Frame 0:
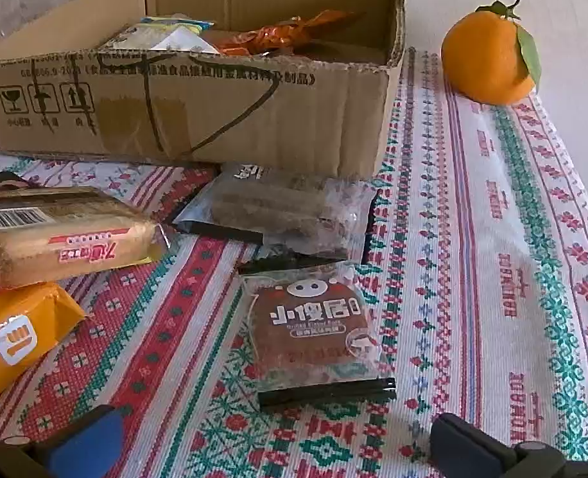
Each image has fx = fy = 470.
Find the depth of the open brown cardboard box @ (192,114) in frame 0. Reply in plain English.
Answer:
Along the camera's viewing axis, the open brown cardboard box @ (192,114) in frame 0 is 23.4 cm out.
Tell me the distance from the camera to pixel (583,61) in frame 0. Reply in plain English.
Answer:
The z-distance from the camera to pixel (583,61) in frame 0 is 39.7 cm.
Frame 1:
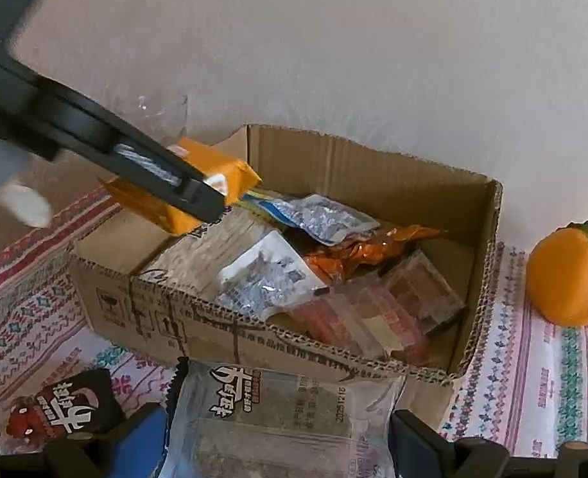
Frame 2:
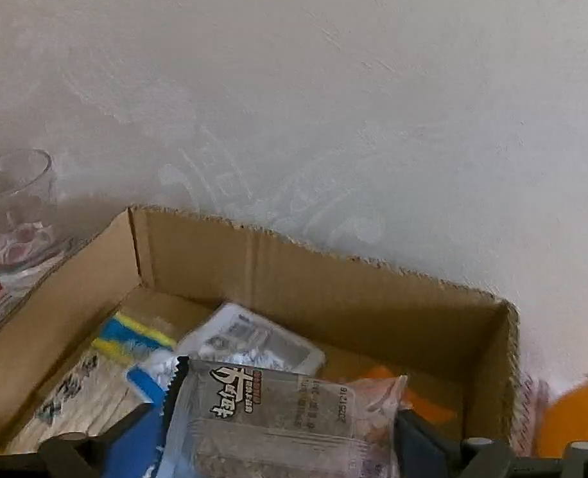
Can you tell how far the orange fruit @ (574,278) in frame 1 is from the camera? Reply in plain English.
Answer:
The picture puts the orange fruit @ (574,278) in frame 1 at a depth of 32.9 cm.
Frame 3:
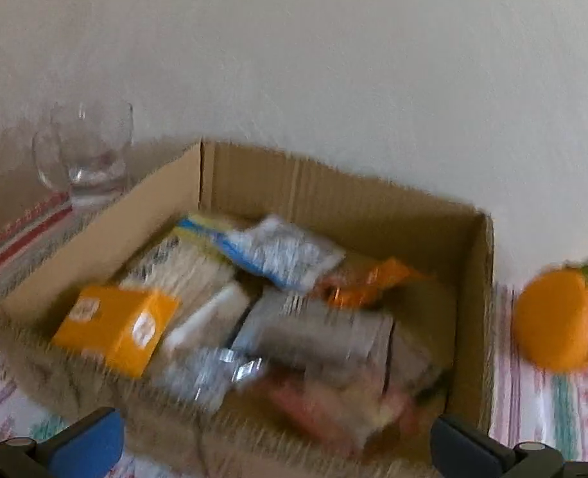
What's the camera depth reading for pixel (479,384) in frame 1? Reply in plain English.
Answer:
From the lens, pixel (479,384) in frame 1 is about 30.2 cm away.
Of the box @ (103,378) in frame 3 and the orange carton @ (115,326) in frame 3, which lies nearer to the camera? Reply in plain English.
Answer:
For the box @ (103,378) in frame 3 versus the orange carton @ (115,326) in frame 3, closer to the camera is the box.
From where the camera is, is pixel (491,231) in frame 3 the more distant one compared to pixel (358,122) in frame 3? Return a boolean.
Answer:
False
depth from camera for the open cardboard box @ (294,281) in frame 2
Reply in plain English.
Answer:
Measured from the camera, the open cardboard box @ (294,281) in frame 2 is 29.2 cm away.
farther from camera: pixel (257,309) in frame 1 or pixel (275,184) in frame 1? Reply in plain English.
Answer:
Comparing pixel (275,184) in frame 1 and pixel (257,309) in frame 1, the more distant object is pixel (275,184) in frame 1.
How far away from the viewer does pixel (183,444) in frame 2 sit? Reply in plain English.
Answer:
Pixel (183,444) in frame 2 lies at roughly 12.0 cm from the camera.
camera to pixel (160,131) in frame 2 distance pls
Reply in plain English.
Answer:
The camera depth at pixel (160,131) in frame 2 is 30.7 cm.
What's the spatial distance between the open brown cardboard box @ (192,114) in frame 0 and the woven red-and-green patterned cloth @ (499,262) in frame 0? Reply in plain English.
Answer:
The distance of the open brown cardboard box @ (192,114) in frame 0 from the woven red-and-green patterned cloth @ (499,262) in frame 0 is about 16.8 cm.
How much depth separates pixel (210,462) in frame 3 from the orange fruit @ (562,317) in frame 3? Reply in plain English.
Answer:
Seen from the camera, the orange fruit @ (562,317) in frame 3 lies further off than pixel (210,462) in frame 3 by about 10.1 cm.
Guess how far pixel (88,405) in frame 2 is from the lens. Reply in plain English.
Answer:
The camera depth at pixel (88,405) in frame 2 is 22.8 cm.
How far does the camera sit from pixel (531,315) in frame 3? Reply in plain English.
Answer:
Seen from the camera, pixel (531,315) in frame 3 lies at a depth of 32.8 cm.
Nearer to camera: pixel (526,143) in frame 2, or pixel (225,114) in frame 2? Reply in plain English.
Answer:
Of the two, pixel (526,143) in frame 2 and pixel (225,114) in frame 2, the one nearest the camera is pixel (526,143) in frame 2.
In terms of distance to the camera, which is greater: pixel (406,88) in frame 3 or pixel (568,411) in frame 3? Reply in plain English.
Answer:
Of pixel (406,88) in frame 3 and pixel (568,411) in frame 3, the more remote from the camera is pixel (406,88) in frame 3.
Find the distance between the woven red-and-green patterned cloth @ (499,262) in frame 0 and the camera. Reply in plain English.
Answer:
The woven red-and-green patterned cloth @ (499,262) in frame 0 sits 21.7 cm from the camera.
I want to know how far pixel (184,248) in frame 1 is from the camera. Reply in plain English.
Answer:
The camera sees pixel (184,248) in frame 1 at a depth of 37.2 cm.
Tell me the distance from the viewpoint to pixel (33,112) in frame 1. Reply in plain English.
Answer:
Pixel (33,112) in frame 1 appears at a camera distance of 14.8 cm.
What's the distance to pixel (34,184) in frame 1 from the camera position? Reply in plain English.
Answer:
Pixel (34,184) in frame 1 is at a depth of 73.3 cm.
